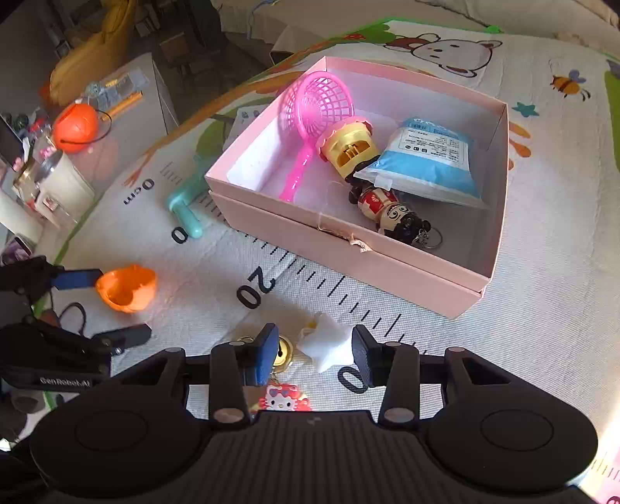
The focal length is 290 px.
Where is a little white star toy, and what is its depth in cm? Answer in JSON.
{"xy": [329, 343], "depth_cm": 18.0}
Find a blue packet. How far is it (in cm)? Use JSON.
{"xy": [426, 163], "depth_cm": 19.0}
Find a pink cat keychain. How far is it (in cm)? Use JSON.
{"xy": [285, 399], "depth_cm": 16.4}
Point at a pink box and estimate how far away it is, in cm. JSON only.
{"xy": [348, 248], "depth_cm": 17.6}
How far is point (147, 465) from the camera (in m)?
0.036
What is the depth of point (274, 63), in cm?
85.7
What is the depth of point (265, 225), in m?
0.205
